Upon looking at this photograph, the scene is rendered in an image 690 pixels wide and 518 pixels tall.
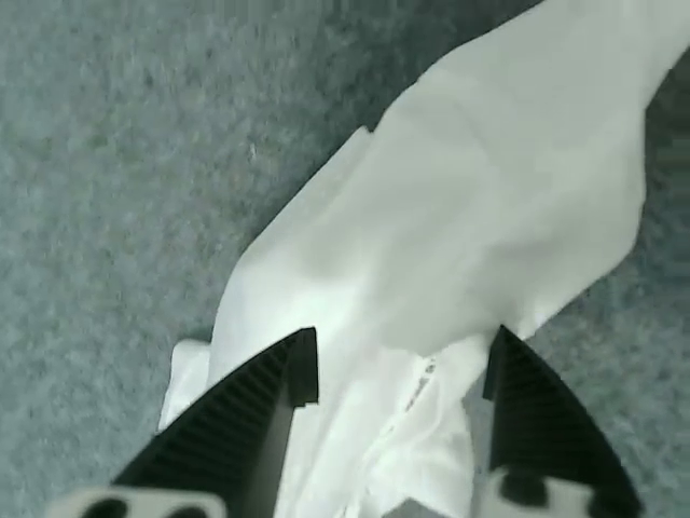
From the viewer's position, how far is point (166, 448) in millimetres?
87

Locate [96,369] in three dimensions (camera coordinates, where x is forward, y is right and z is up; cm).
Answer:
(25.3, -12.7, -5.7)

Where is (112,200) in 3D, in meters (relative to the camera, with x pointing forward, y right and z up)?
(0.224, -0.106, 0.027)

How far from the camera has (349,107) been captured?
0.583 ft

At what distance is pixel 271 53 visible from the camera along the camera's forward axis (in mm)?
183

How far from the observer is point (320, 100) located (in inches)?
7.11

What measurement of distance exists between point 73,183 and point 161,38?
8.2cm

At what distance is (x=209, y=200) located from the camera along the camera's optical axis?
207mm

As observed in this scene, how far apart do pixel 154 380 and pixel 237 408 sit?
0.530 feet

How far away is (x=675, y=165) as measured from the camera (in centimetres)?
14.8

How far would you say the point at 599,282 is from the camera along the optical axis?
0.162 meters

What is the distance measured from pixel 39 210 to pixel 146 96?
88mm

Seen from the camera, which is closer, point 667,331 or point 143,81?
point 667,331

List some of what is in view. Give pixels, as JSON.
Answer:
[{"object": "white shirt", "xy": [474, 227]}]

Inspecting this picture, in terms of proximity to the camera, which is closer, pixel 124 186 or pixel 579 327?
pixel 579 327

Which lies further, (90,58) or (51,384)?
(51,384)

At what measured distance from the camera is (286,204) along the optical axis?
0.640 feet
